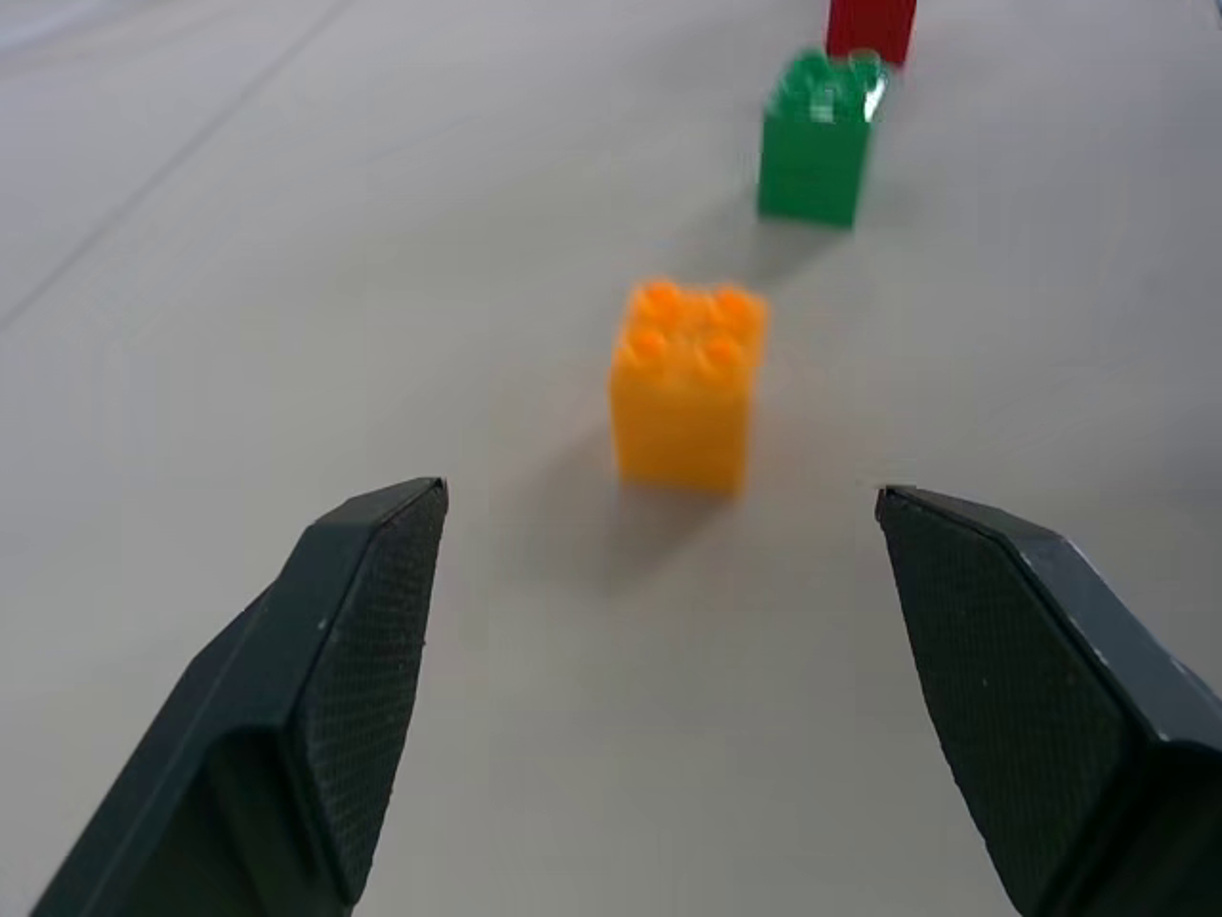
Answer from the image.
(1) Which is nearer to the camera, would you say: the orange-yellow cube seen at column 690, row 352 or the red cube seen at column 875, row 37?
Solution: The orange-yellow cube
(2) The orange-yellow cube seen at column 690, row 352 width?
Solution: 3.2 cm
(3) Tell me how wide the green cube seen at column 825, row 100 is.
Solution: 3.3 cm
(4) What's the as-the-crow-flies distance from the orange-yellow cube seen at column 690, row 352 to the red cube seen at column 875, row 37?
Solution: 21.3 cm
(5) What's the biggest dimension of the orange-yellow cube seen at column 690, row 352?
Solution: 4.8 cm
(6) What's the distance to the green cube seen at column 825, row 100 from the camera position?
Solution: 24.1 cm
